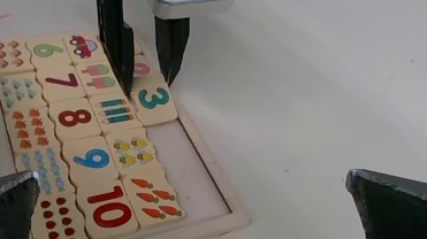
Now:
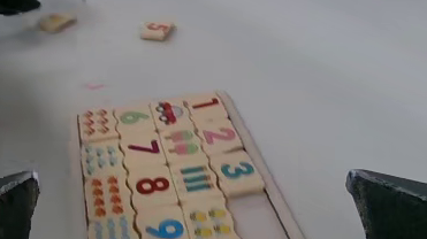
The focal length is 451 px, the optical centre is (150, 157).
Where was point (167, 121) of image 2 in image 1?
[82, 54]
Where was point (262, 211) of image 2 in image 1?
[178, 139]
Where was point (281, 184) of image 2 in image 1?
[194, 115]
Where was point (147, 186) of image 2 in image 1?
[70, 118]
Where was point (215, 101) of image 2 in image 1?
hidden
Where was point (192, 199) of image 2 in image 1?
[114, 130]
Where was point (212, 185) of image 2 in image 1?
[131, 117]
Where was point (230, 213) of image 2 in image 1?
[151, 141]
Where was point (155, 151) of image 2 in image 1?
[74, 84]
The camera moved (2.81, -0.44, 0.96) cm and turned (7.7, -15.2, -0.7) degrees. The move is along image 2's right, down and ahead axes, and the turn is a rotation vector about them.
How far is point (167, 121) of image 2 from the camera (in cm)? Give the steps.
In image 1: (82, 54)
Lens distortion: small
With the camera's turn undone = (82, 54) rotated by (-7.7, 15.2, 0.7) degrees = (204, 117)
Disparity in x = 204 − 167 = 37 px
Pixels from centre = 204 − 150 = 54 px
Depth = (focal length × move right − pixels from centre × move ahead) / disparity = (451 × 2.81 − 54 × 0.96) / 37 = (1267.31 − 51.84) / 37 = 1215.47 / 37 = 32.9 cm
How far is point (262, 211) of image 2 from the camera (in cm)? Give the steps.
In image 1: (178, 139)
Lens distortion: small
With the camera's turn undone = (178, 139) rotated by (-7.7, 15.2, 0.7) degrees = (304, 202)
Disparity in x = 304 − 262 = 42 px
Pixels from centre = 304 − 150 = 154 px
Depth = (focal length × move right − pixels from centre × move ahead) / disparity = (451 × 2.81 − 154 × 0.96) / 42 = (1267.31 − 147.84) / 42 = 1119.47 / 42 = 26.7 cm
